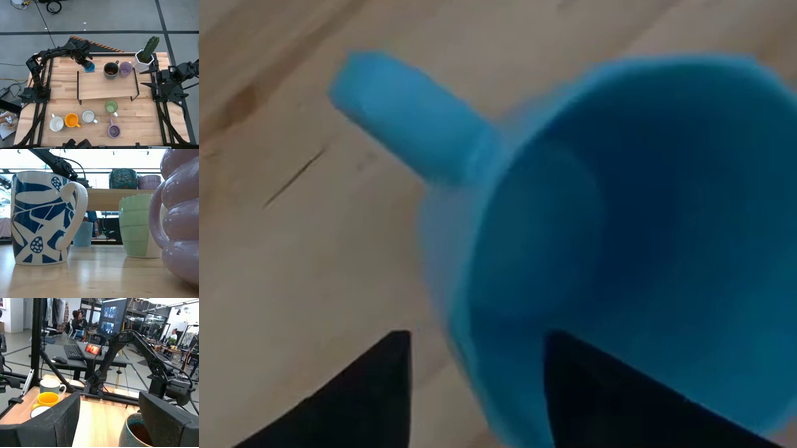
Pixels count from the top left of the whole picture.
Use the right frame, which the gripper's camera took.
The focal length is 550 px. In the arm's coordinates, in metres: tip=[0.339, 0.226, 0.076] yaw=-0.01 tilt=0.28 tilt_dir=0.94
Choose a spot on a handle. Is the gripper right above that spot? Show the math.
Handle: at (400, 106)
Spot straight below the gripper: (487, 361)
Error right in the image: about -0.016 m
Error up in the image: about 0.050 m
Image right, in the arm's axes = (cos(yaw), sin(yaw)) = (cos(-0.01), sin(-0.01)) = (1.000, -0.010)
Image up, in the arm's axes = (-sin(yaw), cos(yaw)) = (0.010, 1.000)
Move = error right * image right + error up * image up = -0.016 * (1.000, -0.010) + 0.050 * (0.010, 1.000) = (-0.015, 0.050) m
Goal = tip + move = (0.339, 0.226) + (-0.015, 0.050) = (0.324, 0.276) m
Distance to move = sqrt((-0.015)^2 + 0.050^2) = 0.052 m
Lined up (within 0.02 m)? 0.052 >= 0.02, so no
